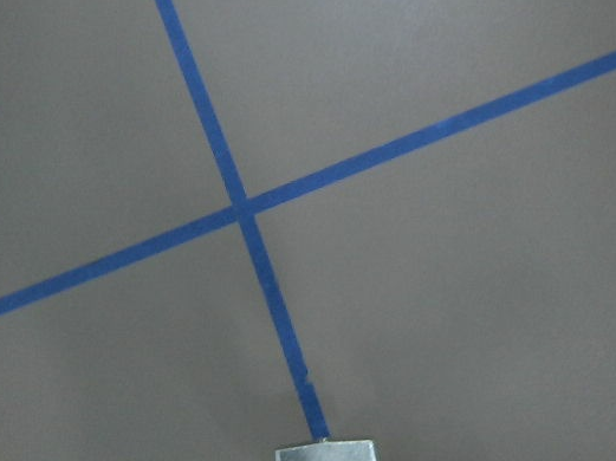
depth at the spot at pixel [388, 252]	12 inches
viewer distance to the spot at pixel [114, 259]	13 inches
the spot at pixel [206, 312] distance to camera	13 inches
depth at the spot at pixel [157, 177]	13 inches
